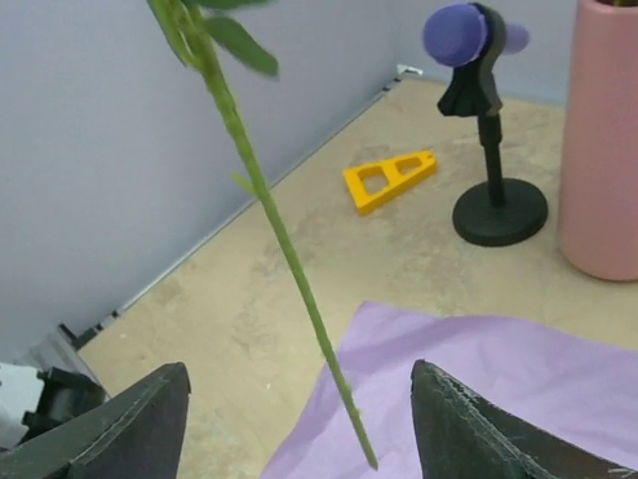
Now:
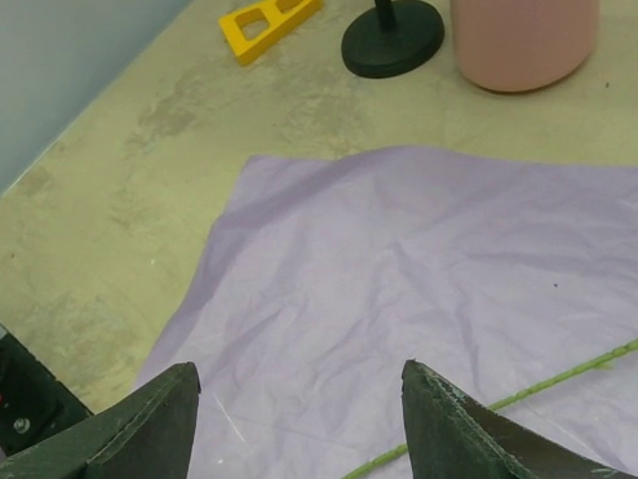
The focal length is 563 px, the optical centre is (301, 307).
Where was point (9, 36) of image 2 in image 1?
[166, 170]
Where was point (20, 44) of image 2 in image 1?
[173, 176]
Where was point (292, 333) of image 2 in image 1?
[394, 477]
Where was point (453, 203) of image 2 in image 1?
[551, 377]
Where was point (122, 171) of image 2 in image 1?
[246, 295]
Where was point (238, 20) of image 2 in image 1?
[360, 173]
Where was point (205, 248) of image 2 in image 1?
[318, 381]
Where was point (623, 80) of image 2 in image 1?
out of view
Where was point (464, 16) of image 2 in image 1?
[570, 205]
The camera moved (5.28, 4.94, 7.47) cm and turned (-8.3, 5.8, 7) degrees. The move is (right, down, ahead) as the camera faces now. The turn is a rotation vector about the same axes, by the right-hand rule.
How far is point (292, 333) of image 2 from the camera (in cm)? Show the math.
Match in image 1: (394, 477)
Lens distortion: small
Without the rotation = (394, 477) rotated by (8.3, -5.8, -7) degrees = (349, 381)
Parallax in x = 349 - 292 = 57 px
Pixels from centre = 349 - 301 = 48 px
Depth = (focal length * move right - pixels from centre * move ahead) / parallax = (563 * 5.28 - 48 * 7.47) / 57 = (2972.64 - 358.56) / 57 = 2614.08 / 57 = 45.9 cm
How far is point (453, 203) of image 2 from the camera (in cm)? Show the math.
Match in image 1: (551, 377)
Lens distortion: small
Without the rotation = (551, 377) rotated by (8.3, -5.8, -7) degrees = (486, 268)
Parallax in y = 268 - 203 = 65 px
Pixels from centre = 268 - 307 = -39 px
Depth = (focal length * move down - pixels from centre * move ahead) / parallax = (563 * 4.94 - (-39) * 7.47) / 65 = (2781.22 - (-291.33)) / 65 = 3072.55 / 65 = 47.3 cm
